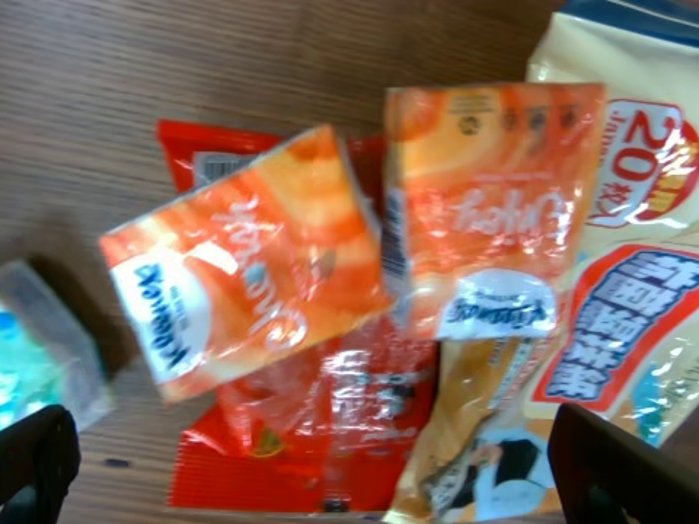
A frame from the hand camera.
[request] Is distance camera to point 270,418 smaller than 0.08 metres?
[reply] no
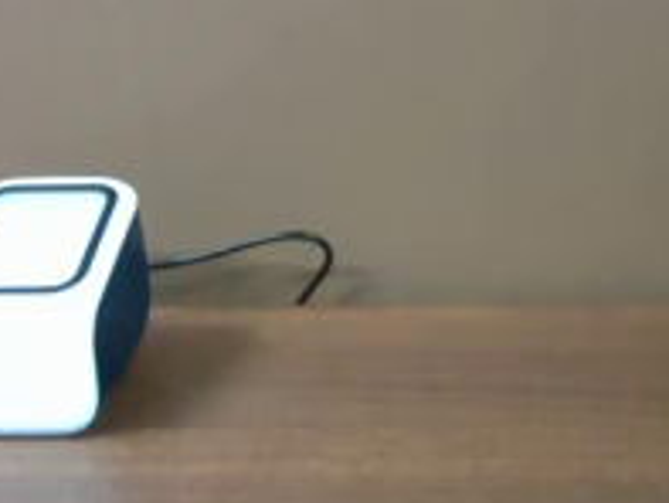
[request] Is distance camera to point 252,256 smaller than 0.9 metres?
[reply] yes
